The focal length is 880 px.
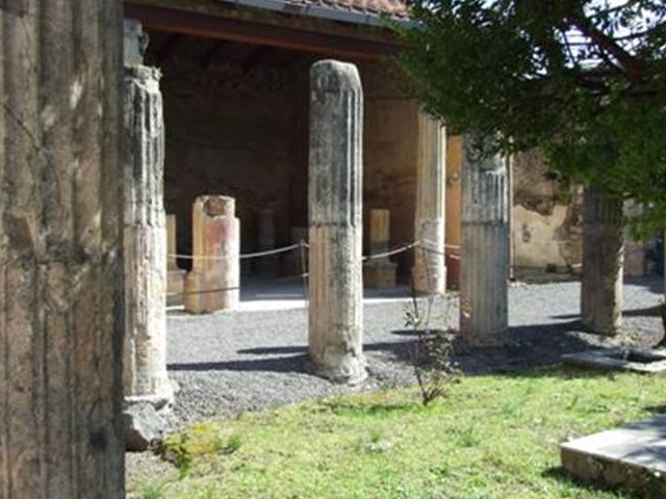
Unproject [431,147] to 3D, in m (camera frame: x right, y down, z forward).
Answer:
(1.60, -1.68, 14.37)

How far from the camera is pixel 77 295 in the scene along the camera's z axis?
1865 mm

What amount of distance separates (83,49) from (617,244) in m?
9.28

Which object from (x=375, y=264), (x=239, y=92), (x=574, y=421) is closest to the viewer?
(x=574, y=421)

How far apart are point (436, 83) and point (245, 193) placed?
1657 centimetres

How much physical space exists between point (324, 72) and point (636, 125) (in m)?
5.38

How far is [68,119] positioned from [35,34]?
18 centimetres

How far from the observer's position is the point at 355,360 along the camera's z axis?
7930 mm

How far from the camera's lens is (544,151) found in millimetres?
3287

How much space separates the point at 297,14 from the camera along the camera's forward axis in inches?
494

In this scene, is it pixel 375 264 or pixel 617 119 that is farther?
pixel 375 264

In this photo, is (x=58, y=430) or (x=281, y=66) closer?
(x=58, y=430)

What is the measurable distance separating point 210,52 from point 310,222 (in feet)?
39.6

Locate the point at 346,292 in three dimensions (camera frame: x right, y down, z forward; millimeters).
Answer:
(114, 385, 7809)

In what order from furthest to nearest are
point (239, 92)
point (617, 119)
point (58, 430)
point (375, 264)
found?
point (239, 92) → point (375, 264) → point (617, 119) → point (58, 430)

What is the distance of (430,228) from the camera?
14.2m

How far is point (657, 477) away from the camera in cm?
439

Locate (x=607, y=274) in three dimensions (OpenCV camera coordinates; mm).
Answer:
(3196, 297, 10298)

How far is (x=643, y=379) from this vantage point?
7514 millimetres

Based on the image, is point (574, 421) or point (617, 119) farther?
point (574, 421)

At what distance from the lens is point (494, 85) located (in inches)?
118

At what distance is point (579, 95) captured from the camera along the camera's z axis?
2.98 meters

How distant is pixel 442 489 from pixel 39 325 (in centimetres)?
325
